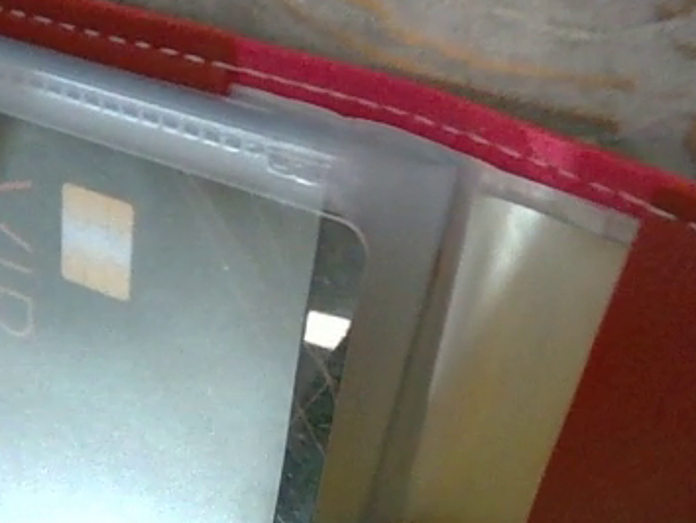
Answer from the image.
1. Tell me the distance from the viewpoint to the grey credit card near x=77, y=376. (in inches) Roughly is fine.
4
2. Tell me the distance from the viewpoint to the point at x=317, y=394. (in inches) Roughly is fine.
3
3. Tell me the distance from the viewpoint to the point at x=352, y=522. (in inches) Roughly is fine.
4
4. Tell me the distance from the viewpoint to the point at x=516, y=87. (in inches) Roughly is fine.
3
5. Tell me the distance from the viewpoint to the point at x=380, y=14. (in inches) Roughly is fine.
3
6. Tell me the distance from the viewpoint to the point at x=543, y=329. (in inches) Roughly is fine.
3
